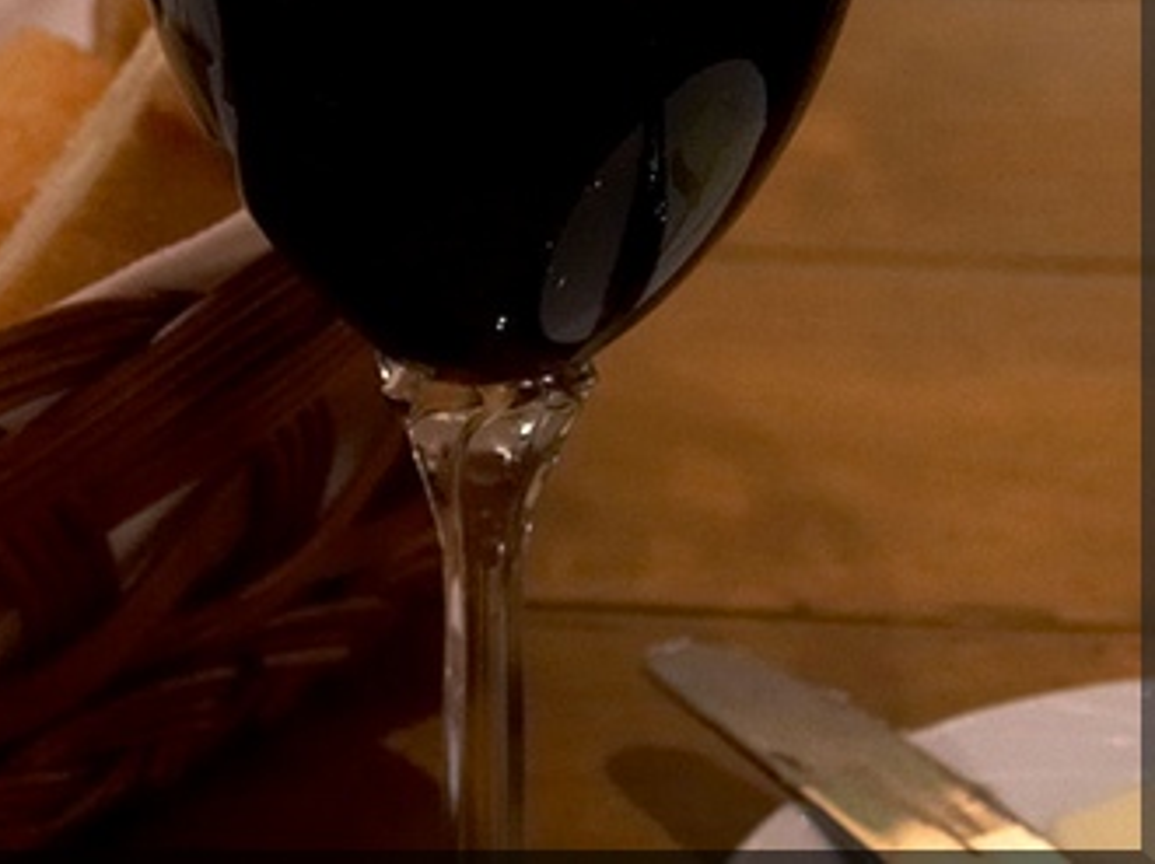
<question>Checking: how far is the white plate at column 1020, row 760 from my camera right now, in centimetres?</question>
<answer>About 49.7 centimetres.</answer>
